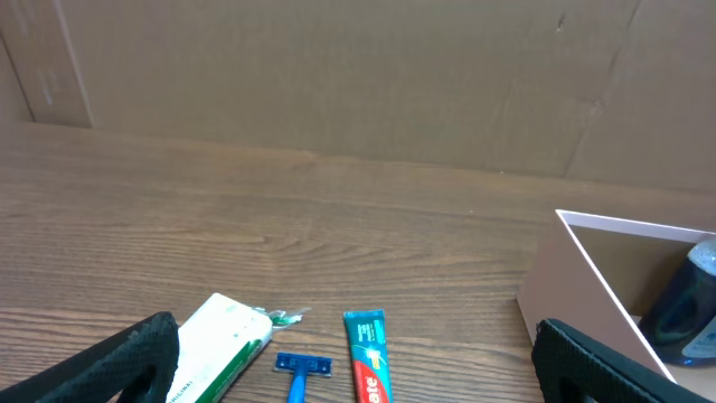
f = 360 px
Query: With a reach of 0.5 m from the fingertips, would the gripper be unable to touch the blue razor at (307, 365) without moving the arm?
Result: No.
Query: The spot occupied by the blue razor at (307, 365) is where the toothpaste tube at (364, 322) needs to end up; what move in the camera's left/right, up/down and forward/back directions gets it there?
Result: Left: 0.042 m, then down: 0.018 m, then back: 0.040 m.
